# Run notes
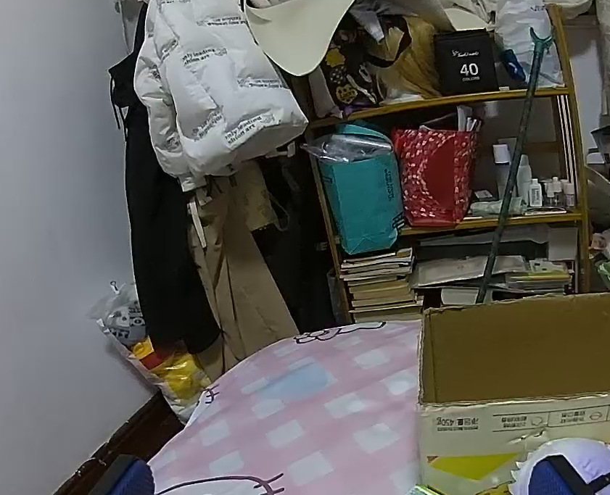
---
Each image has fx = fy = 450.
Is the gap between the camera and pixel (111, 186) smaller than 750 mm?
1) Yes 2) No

2

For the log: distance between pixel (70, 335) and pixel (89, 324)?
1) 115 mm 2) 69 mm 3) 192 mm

2

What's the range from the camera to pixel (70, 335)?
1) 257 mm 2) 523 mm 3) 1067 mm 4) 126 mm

3

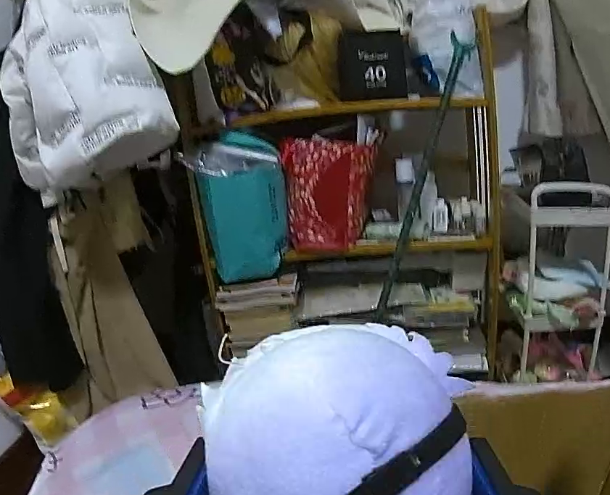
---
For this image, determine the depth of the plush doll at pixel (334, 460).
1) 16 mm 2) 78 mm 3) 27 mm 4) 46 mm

2

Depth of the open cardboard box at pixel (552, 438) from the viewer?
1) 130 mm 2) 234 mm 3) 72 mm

2

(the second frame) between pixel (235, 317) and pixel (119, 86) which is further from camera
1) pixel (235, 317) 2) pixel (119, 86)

1

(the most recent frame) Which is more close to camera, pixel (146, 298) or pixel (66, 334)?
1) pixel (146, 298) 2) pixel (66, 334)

2

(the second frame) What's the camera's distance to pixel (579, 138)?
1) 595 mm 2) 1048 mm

2

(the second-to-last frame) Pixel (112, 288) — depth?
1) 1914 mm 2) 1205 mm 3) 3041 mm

2

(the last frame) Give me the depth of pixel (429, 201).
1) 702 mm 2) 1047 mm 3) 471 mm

2

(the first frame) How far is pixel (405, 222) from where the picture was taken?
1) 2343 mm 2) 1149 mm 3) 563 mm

2

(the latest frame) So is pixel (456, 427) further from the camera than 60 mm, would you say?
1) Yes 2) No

1

